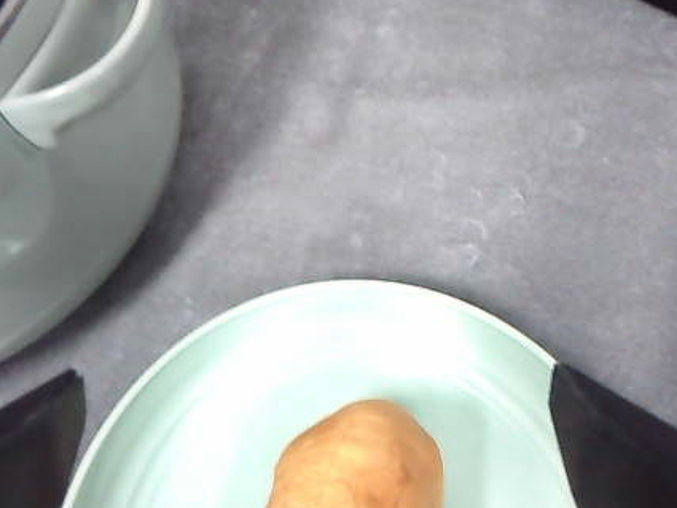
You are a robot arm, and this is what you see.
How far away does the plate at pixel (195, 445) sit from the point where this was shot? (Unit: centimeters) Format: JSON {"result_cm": 28.0}
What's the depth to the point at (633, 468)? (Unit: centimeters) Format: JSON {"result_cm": 10.1}
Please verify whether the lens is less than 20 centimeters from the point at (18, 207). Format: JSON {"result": false}
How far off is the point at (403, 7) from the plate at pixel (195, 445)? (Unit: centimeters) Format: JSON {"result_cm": 23.6}
